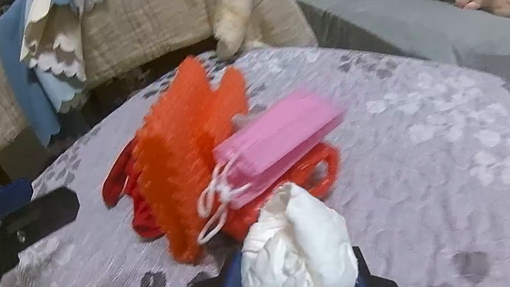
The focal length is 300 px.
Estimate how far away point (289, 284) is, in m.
0.092
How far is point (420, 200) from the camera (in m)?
0.196
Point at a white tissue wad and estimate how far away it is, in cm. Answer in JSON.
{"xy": [300, 264], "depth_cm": 9.4}
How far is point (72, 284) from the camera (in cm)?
18.1
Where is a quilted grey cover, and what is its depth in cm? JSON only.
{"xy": [436, 195], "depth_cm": 19.5}
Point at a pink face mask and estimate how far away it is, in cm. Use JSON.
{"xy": [257, 154], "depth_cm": 16.4}
